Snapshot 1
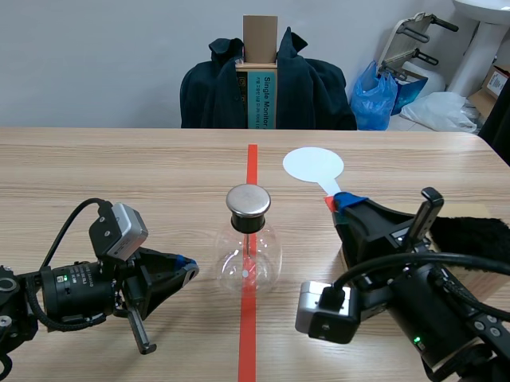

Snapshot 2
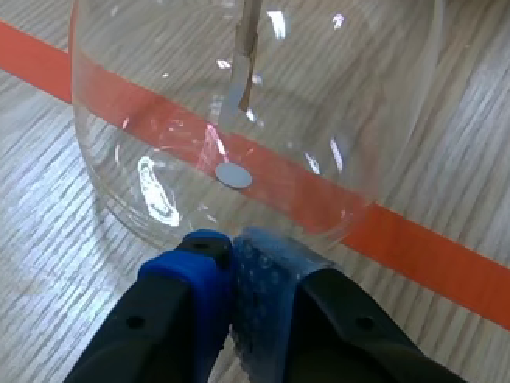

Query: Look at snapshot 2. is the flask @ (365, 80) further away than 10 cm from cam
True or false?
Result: True.
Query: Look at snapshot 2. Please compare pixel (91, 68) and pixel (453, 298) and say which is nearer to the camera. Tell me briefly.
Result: Pixel (453, 298) is in front.
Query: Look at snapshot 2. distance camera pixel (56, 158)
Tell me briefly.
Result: It's 19.6 cm away.
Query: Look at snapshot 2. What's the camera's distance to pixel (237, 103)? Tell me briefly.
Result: About 21.7 cm from the camera.
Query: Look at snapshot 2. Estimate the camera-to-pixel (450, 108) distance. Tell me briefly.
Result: Close to 23.3 cm.
